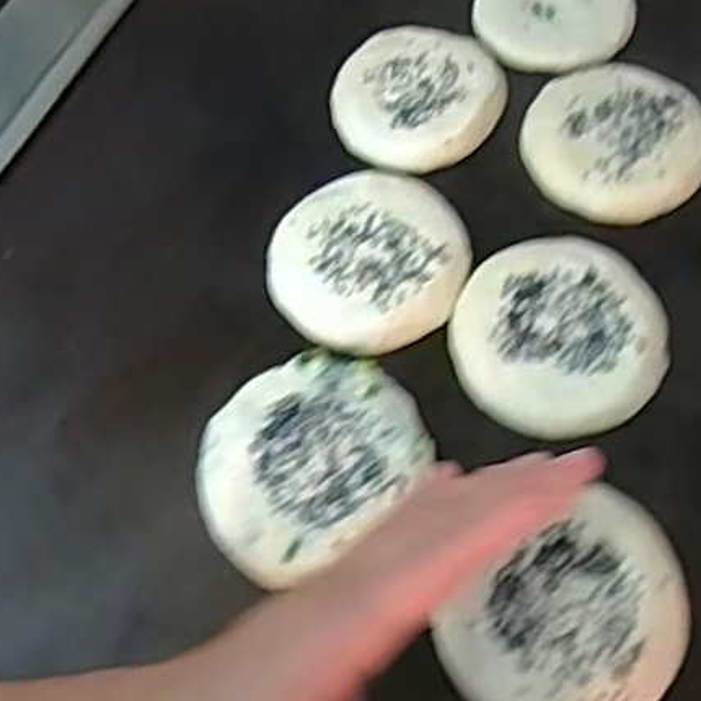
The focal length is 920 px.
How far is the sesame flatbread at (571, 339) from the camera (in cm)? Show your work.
Endpoints: (446, 338), (668, 338)
Actual size ≈ 12.7 cm
Size in pixels = 668 - 446 = 222 px
Depth = focal length * actual size / size in pixels = 920 * 12.7 / 222 = 52.6 cm
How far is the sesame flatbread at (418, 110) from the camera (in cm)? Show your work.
Endpoints: (328, 100), (507, 100)
Actual size ≈ 12.2 cm
Size in pixels = 507 - 328 = 179 px
Depth = focal length * actual size / size in pixels = 920 * 12.2 / 179 = 62.7 cm
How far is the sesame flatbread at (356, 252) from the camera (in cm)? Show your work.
Endpoints: (265, 264), (472, 264)
Actual size ≈ 12.6 cm
Size in pixels = 472 - 265 = 207 px
Depth = focal length * actual size / size in pixels = 920 * 12.6 / 207 = 56.0 cm
